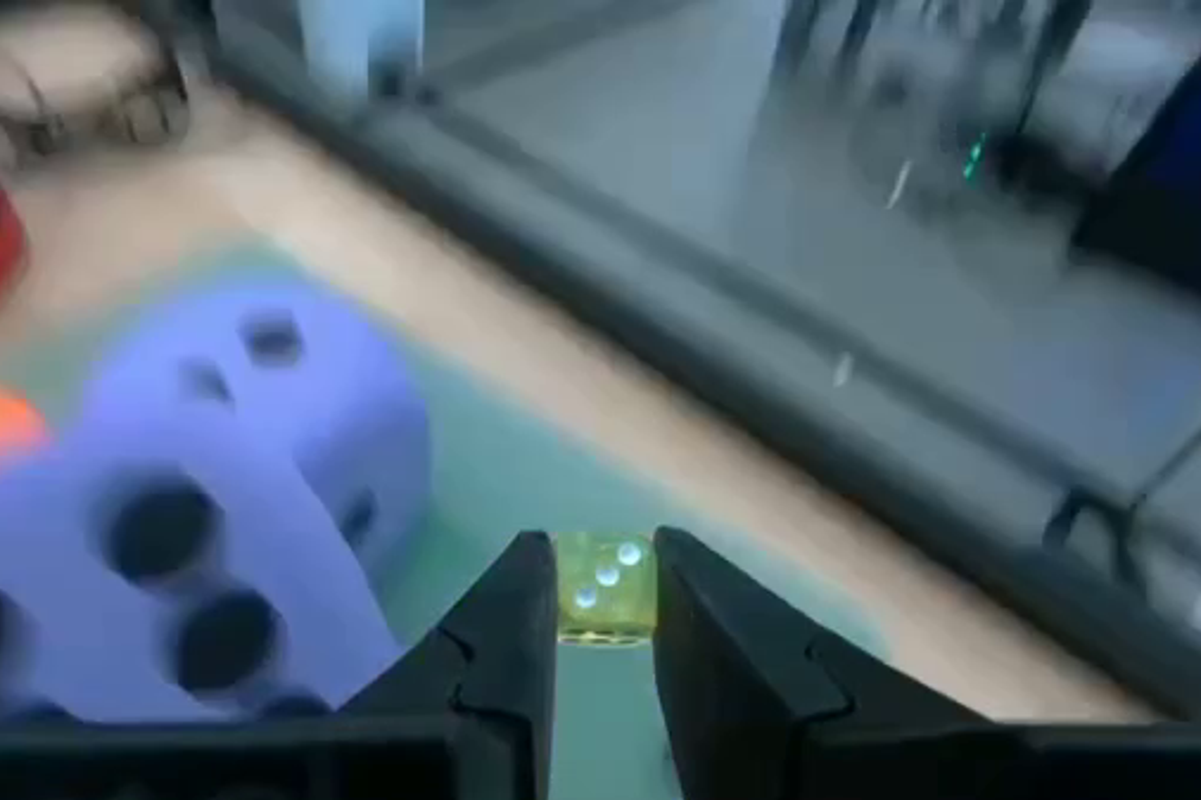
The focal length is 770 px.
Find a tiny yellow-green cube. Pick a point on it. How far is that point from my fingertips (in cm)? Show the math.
Where the fingertips would meet: at (600, 565), depth ≈ 10.9 cm
Tiny yellow-green cube: at (596, 585), depth ≈ 10.1 cm
Ahead = object depth - fingertip depth = 10.1 - 10.9 = -0.8 cm
Right of the fingertips ≈ -0.1 cm
Down from the fingertips ≈ 0.1 cm
Total distance = sqrt(ahead^2 + right^2 + down^2) = sqrt((-0.8)^2 + (-0.1)^2 + 0.1^2) = 0.8 cm
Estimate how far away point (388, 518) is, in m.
0.252
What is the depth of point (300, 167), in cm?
43.6
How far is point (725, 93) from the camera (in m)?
2.015
